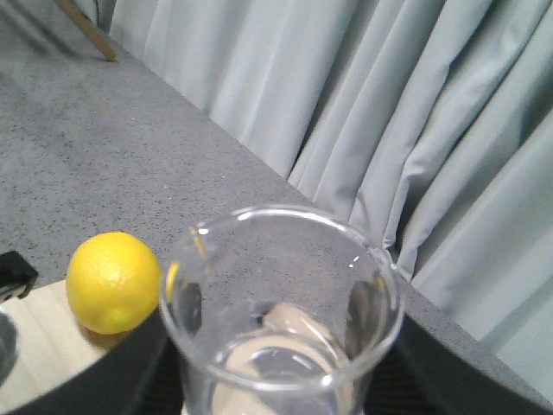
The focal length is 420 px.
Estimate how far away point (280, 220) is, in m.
0.105
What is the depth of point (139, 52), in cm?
79.8
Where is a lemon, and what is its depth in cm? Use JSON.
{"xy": [114, 272], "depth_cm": 28.8}
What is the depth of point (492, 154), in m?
0.459
